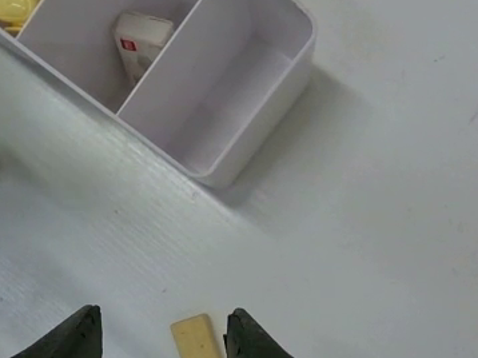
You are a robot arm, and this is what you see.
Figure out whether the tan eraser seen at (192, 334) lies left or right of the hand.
right
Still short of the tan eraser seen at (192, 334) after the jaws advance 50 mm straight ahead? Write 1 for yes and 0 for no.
1
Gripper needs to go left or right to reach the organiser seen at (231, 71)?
right
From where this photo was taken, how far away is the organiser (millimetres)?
321 mm
